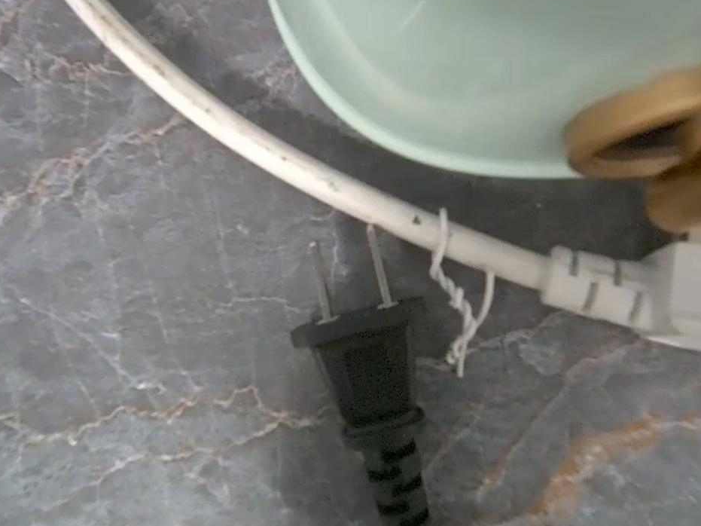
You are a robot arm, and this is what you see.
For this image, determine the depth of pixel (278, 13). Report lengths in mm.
~116 millimetres
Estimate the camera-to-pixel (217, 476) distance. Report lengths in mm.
~117 millimetres
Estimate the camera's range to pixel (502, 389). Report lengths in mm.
~112 millimetres
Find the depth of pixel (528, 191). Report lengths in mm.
~113 millimetres
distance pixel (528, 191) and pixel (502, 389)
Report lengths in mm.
~42 millimetres
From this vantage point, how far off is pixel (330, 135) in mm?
~119 millimetres
